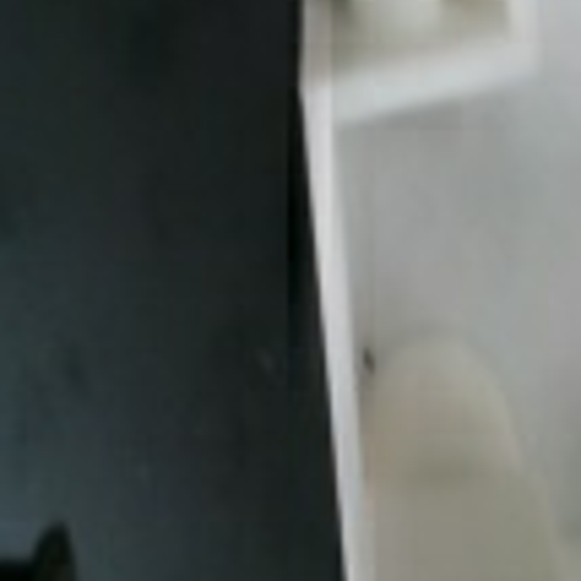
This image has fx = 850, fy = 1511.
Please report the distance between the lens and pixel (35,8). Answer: About 0.151 m
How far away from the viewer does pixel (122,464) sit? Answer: About 0.173 m
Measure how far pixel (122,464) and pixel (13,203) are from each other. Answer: About 0.035 m
